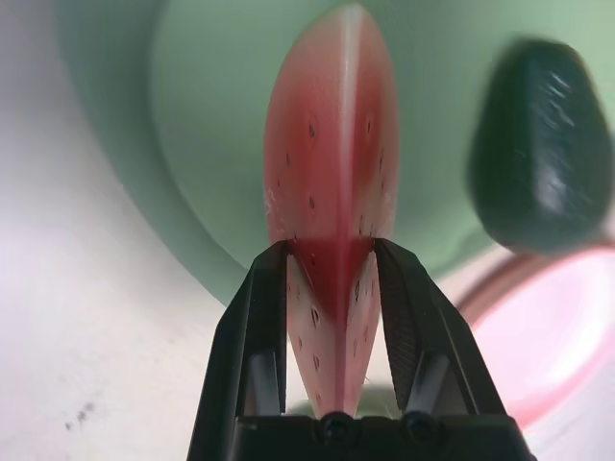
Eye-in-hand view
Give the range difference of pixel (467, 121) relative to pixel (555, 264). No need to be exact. -6 cm.
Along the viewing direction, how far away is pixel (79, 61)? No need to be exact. 13 cm.
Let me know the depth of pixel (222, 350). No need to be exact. 8 cm.
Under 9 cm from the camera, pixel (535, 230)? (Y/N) N.
